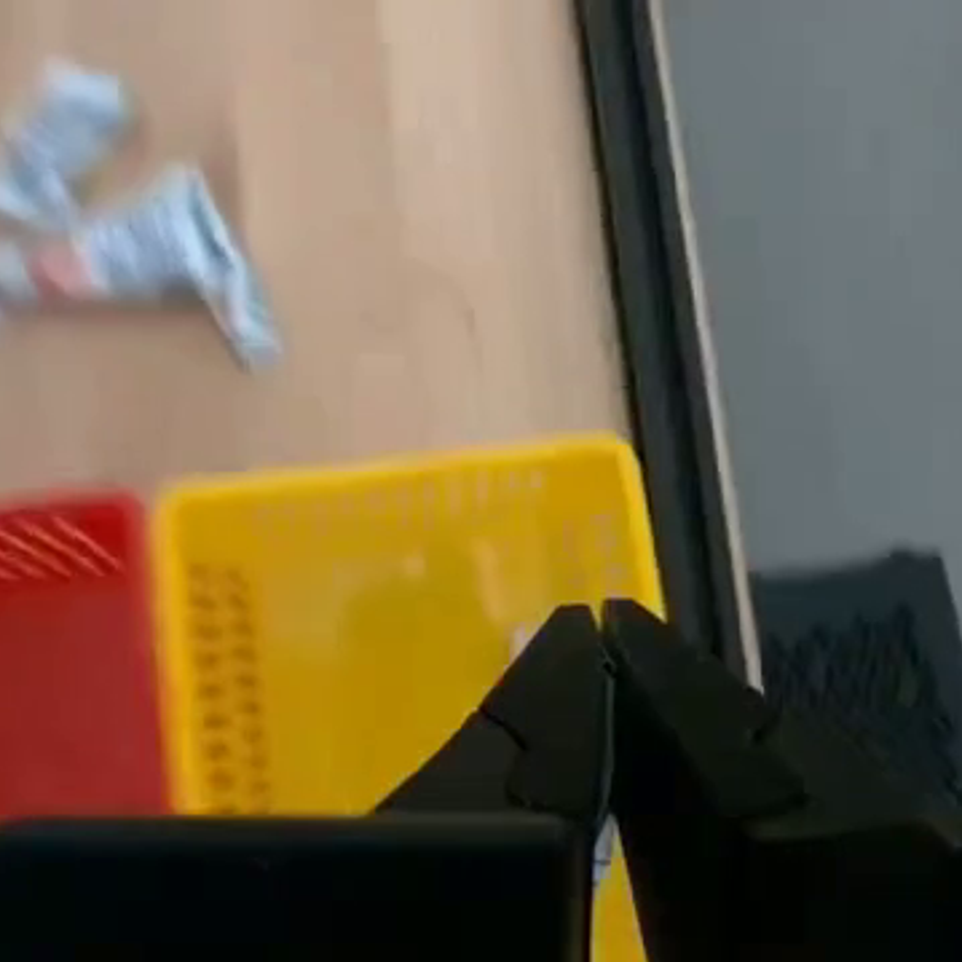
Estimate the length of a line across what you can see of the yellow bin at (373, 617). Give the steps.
Physical size ~ 11.6 cm
Edge pixels: (156, 659), (659, 602)
Apparent size = sqrt((659 - 156)**2 + (659 - 602)**2) = 506 px
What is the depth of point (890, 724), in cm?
55.0
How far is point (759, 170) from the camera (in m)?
1.24
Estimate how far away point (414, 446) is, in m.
0.26
